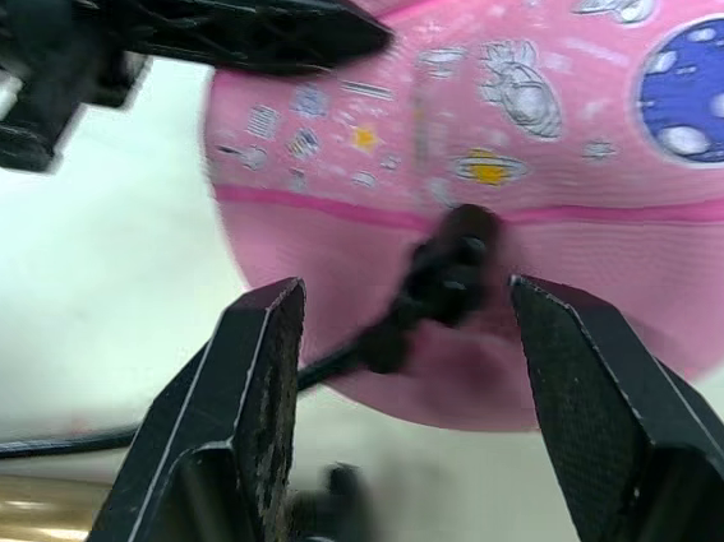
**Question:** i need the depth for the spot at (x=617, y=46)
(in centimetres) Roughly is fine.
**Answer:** Looks like 9 cm.

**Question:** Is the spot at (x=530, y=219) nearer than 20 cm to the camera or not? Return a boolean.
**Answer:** true

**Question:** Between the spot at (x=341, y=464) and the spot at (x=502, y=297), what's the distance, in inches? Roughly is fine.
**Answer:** I'd say 4 in.

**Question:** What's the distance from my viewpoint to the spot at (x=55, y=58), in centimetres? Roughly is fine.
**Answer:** The camera is 11 cm from the spot at (x=55, y=58).

